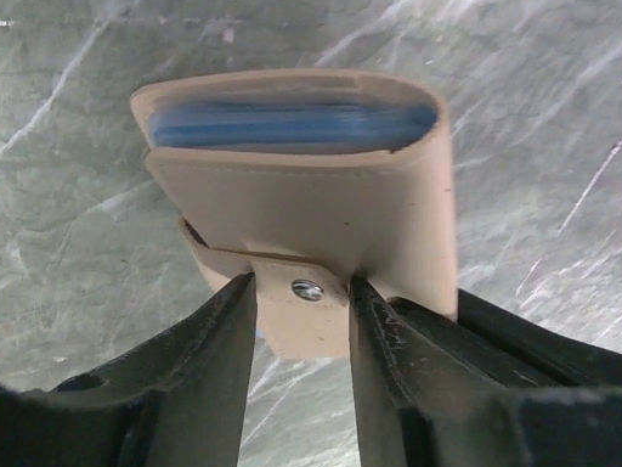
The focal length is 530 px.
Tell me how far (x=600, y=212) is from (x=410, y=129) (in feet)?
0.72

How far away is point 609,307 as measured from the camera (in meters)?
0.37

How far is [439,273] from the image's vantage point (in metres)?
0.13

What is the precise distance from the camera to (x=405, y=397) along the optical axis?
0.07 m

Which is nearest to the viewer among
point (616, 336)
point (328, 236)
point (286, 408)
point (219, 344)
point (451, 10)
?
point (219, 344)

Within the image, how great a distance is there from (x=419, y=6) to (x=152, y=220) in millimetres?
101

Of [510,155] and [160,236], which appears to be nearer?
[160,236]

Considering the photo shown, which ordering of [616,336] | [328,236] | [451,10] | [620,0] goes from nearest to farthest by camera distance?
1. [328,236]
2. [451,10]
3. [620,0]
4. [616,336]

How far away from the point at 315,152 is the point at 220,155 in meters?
0.02

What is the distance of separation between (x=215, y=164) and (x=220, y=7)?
0.137 ft

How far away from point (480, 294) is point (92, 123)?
0.21 meters

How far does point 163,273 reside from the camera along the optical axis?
17.2 centimetres

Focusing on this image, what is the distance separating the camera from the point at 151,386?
2.97 inches

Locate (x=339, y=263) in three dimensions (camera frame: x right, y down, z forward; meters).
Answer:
(0.008, 0.008, 0.137)

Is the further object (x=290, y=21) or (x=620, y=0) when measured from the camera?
(x=620, y=0)

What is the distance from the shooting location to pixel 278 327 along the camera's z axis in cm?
17.5

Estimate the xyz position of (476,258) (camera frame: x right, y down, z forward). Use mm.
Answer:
(80, 12, 251)

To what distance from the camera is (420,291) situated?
13.7cm

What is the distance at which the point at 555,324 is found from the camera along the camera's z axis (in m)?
0.35

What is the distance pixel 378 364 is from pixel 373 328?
0.053ft

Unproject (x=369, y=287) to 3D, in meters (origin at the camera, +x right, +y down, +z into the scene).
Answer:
(0.015, 0.013, 0.131)

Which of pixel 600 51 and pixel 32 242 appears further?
pixel 600 51

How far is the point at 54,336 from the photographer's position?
0.17 m
